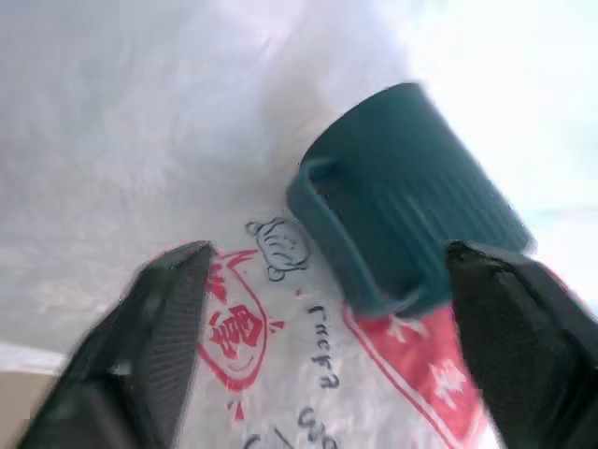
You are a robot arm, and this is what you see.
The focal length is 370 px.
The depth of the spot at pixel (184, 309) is 3 inches.
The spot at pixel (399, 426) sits 6 inches from the camera.
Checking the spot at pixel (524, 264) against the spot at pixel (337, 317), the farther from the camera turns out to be the spot at pixel (337, 317).
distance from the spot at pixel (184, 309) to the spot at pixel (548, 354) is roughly 3 inches
